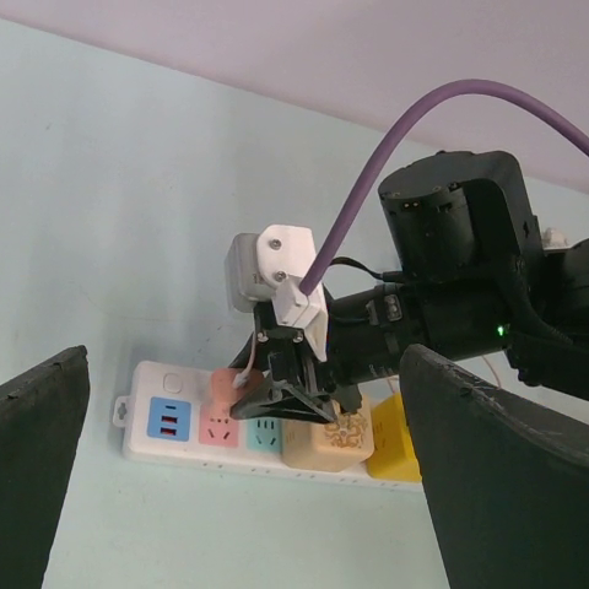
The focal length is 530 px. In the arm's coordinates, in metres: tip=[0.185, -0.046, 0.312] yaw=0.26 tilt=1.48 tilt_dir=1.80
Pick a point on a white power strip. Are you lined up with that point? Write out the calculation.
White power strip: pixel (171, 436)
Spot straight below the gripper: (108, 545)
Error right in the image ≈ 0.034 m
Error up in the image ≈ 0.079 m
Image right, in the arm's axes = (cos(yaw), sin(yaw)) = (cos(0.26), sin(0.26)) = (0.966, 0.257)
Image up, in the arm's axes = (-sin(yaw), cos(yaw)) = (-0.257, 0.966)
Move = error right * image right + error up * image up = 0.034 * (0.966, 0.257) + 0.079 * (-0.257, 0.966) = (0.013, 0.085) m
Goal = tip + move = (0.185, -0.046) + (0.013, 0.085) = (0.198, 0.039) m
Length of the move = sqrt(0.013^2 + 0.085^2) = 0.086 m
Lined up (within 0.02 m)? 0.086 >= 0.02, so no
